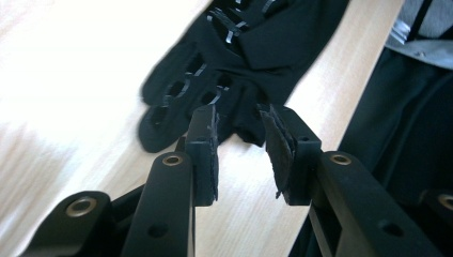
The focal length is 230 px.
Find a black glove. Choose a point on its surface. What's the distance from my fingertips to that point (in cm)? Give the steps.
Where the fingertips would meet: pixel (247, 132), depth ≈ 11.2 cm
Black glove: pixel (247, 49), depth ≈ 18.3 cm
Ahead = object depth - fingertip depth = 18.3 - 11.2 = 7.1 cm
Right of the fingertips ≈ 0.6 cm
Down from the fingertips ≈ -6.4 cm
Total distance = √(ahead² + right² + down²) = √(7.1² + 0.6² + (-6.4)²) = 9.6 cm
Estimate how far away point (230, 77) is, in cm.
17.7
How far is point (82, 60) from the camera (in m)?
0.170
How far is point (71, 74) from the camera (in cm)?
16.7
